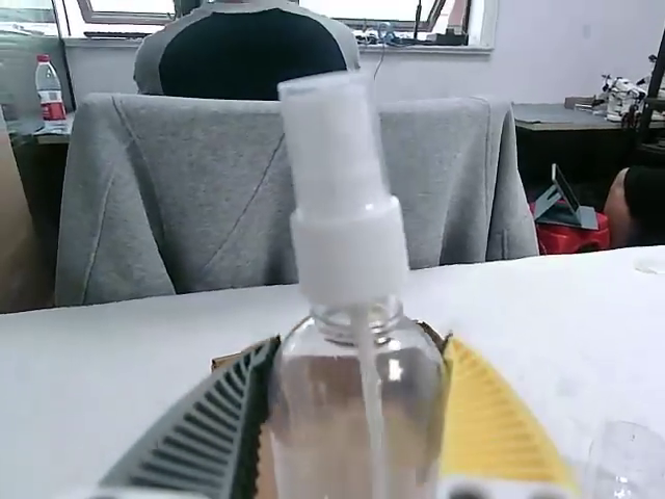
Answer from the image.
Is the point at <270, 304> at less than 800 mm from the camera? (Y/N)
Y.
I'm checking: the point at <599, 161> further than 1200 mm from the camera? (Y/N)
Y.
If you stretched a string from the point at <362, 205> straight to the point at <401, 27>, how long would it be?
Approximately 2819 mm.
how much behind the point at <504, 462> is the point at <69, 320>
Approximately 391 mm.
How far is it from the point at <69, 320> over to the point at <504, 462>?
Approximately 490 mm.
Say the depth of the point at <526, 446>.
Approximately 82 mm.
